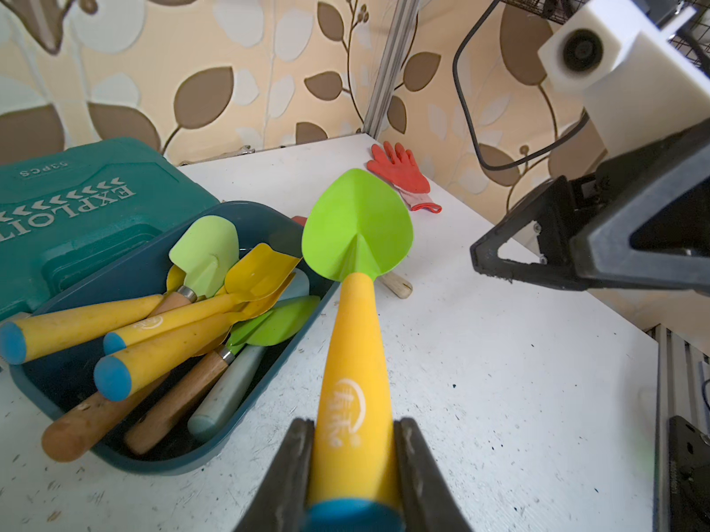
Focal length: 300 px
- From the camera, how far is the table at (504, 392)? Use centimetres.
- 35.5 cm
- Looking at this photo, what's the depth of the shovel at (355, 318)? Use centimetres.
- 11.2 cm
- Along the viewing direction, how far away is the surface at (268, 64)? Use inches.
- 20.0 in
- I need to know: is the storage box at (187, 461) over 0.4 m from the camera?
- No
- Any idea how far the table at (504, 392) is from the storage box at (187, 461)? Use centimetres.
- 33.2 cm
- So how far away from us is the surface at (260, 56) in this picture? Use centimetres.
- 49.2 cm
